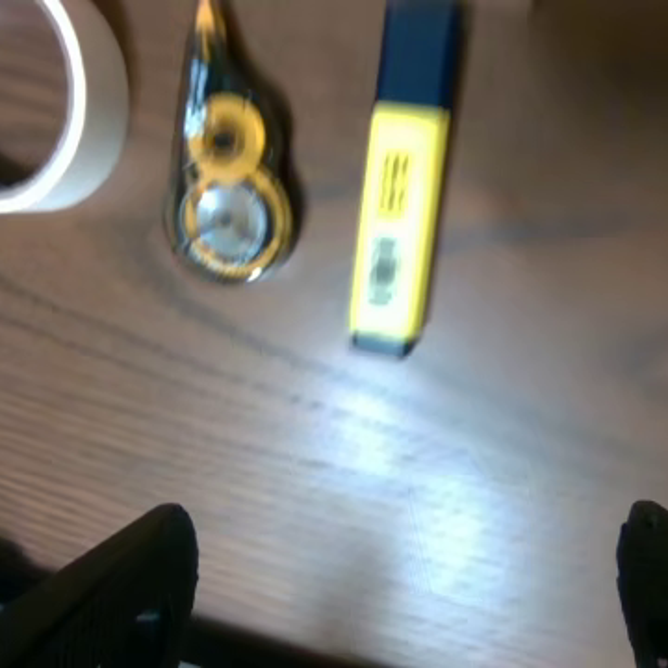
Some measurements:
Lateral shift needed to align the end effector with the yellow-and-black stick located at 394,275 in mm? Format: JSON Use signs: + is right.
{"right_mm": -3}
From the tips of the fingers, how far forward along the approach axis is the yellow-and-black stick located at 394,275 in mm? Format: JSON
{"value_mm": 117}
